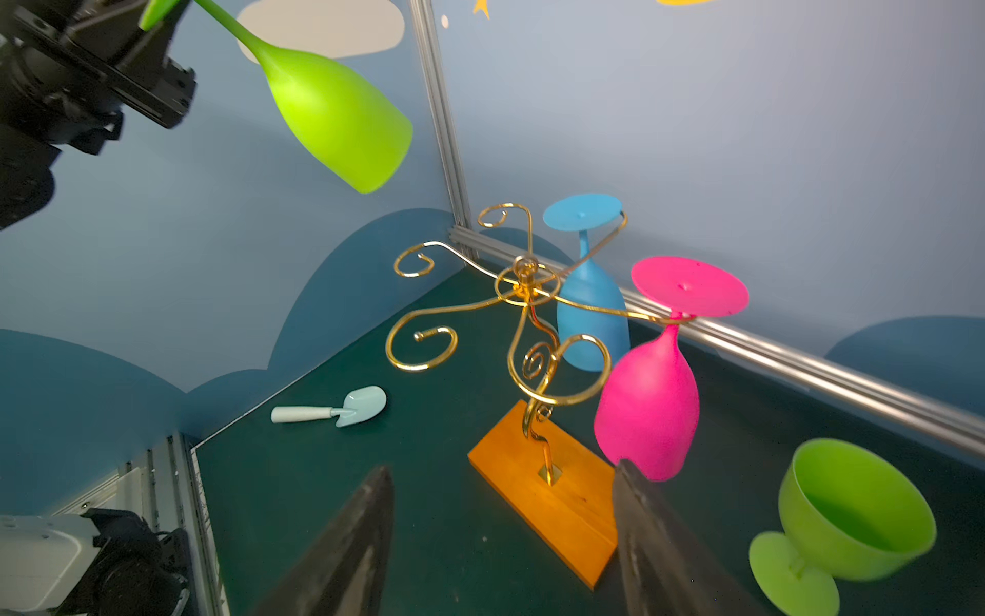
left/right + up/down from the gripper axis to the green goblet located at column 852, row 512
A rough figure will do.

right: 33 cm, then down: 23 cm

